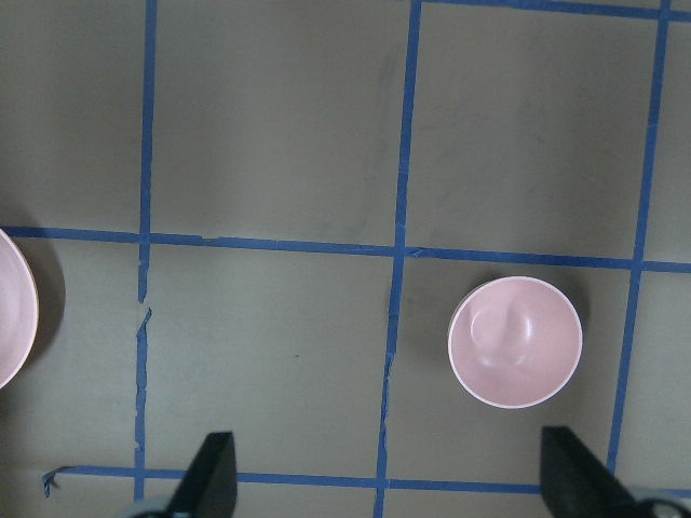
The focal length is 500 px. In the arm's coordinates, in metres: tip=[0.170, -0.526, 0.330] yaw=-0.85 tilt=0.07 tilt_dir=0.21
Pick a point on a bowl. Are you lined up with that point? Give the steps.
Bowl: pixel (514, 329)
Spot straight below the gripper: (351, 305)
Gap right in the picture ≈ 0.160 m
Gap up in the picture ≈ -0.029 m
Picture right, in the arm's axes = (cos(yaw), sin(yaw)) = (cos(-0.85), sin(-0.85)) = (0.660, -0.751)
Picture up, in the arm's axes = (-sin(yaw), cos(yaw)) = (0.751, 0.660)
Move = gap right × picture right + gap up × picture up = 0.160 × (0.660, -0.751) + (-0.029) × (0.751, 0.660) = (0.084, -0.139) m
Target = tip + move = (0.170, -0.526) + (0.084, -0.139) = (0.254, -0.665) m
Length of the move = √(0.084² + (-0.139)²) = 0.162 m
Lined up (within 0.02 m)? 0.162 ≥ 0.02, so no
